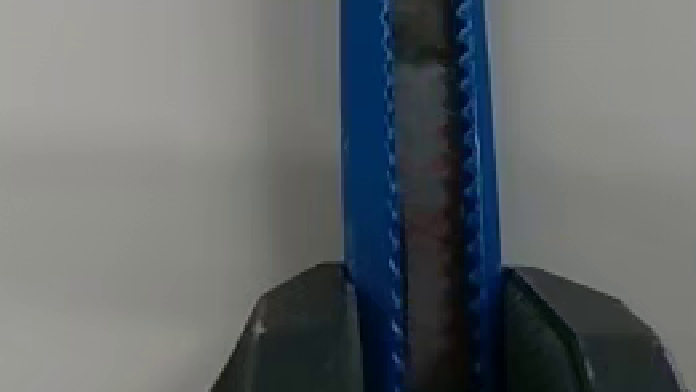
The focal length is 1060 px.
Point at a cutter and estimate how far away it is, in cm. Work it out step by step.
Pixel: (420, 129)
Endpoints: (345, 217), (497, 209)
Span in the image = √((497 - 345)² + (217 - 209)²) = 152 px
Actual span ≈ 1.4 cm
Distance = focal length × actual span / span in the image = 1060 × 1.4 / 152 = 9.8 cm
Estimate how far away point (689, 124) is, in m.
0.112
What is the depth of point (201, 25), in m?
0.112
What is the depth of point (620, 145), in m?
0.111
